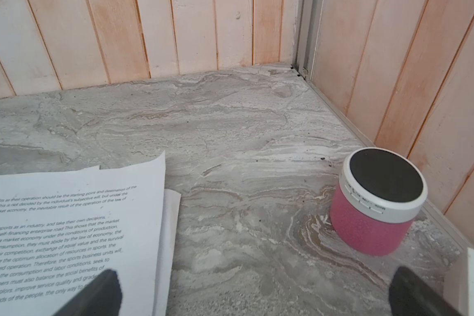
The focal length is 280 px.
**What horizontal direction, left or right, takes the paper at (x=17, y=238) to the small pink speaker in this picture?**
right

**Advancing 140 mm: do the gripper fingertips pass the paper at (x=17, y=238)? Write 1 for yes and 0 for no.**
1

